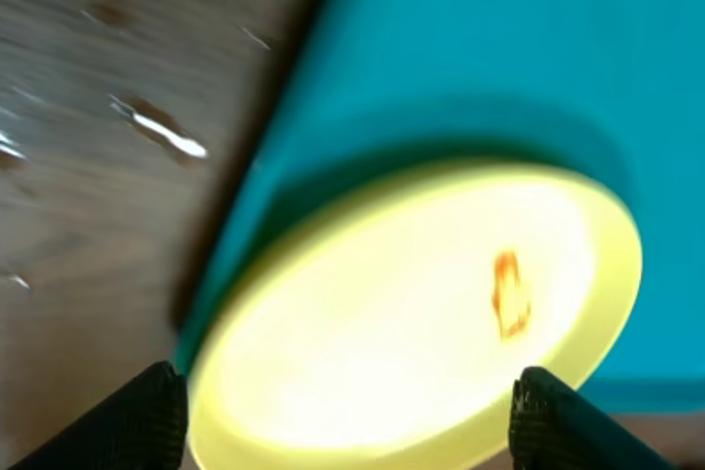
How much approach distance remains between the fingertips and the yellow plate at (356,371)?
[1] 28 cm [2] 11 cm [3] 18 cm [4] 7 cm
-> 2
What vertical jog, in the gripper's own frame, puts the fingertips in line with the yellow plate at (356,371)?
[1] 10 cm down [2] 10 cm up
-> 1
